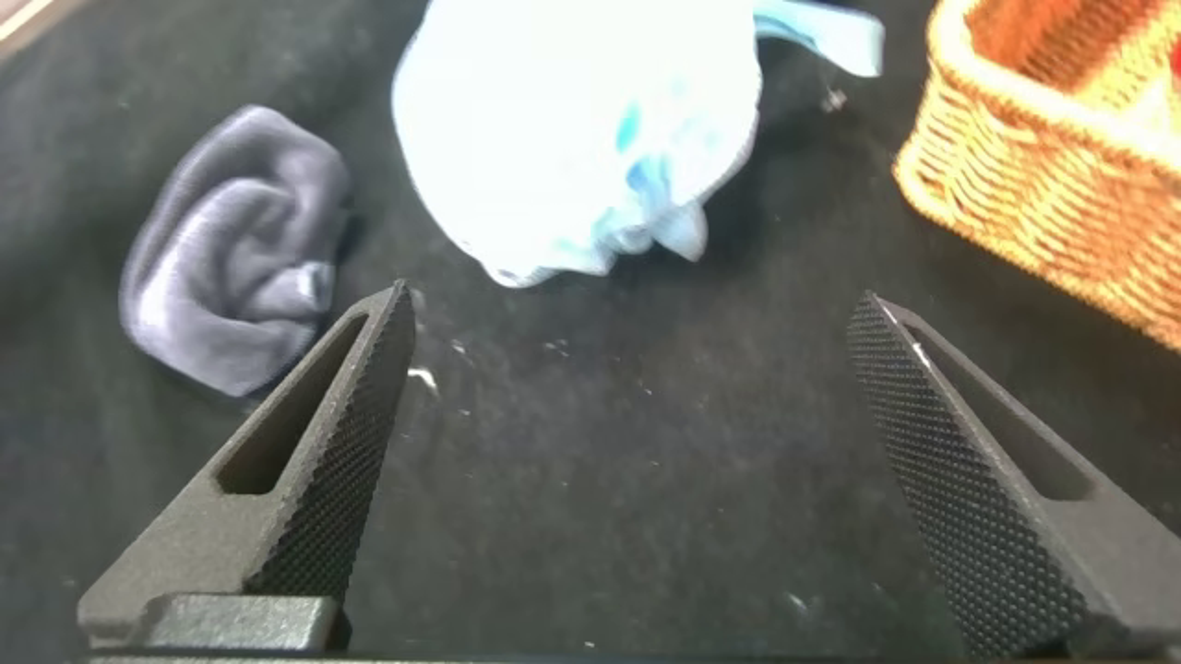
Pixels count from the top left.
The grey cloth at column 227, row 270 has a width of 3.8 inches.
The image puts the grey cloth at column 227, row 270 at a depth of 10.6 inches.
